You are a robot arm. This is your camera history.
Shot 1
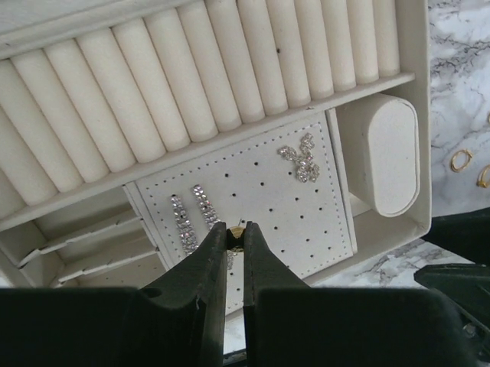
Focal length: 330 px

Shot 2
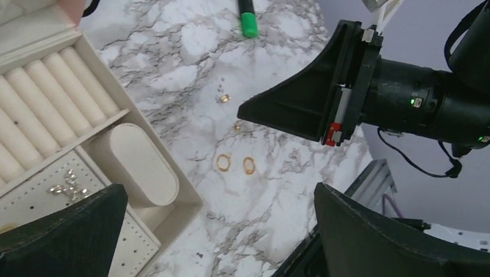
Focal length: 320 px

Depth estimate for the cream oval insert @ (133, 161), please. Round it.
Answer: Close to 23 cm.
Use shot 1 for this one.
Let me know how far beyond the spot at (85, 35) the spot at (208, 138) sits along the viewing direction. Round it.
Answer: The spot at (208, 138) is farther by 3 cm.
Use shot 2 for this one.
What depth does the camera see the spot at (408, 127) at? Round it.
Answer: Roughly 26 cm.
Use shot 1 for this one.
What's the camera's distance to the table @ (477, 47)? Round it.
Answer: The camera is 27 cm from the table @ (477, 47).
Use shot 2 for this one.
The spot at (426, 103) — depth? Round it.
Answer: About 25 cm.
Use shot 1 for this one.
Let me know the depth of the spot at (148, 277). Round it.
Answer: About 18 cm.
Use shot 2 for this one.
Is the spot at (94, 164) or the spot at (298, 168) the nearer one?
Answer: The spot at (94, 164) is closer.
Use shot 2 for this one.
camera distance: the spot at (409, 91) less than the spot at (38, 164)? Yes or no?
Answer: No.
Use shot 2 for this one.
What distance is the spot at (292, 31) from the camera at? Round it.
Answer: It's 60 cm away.
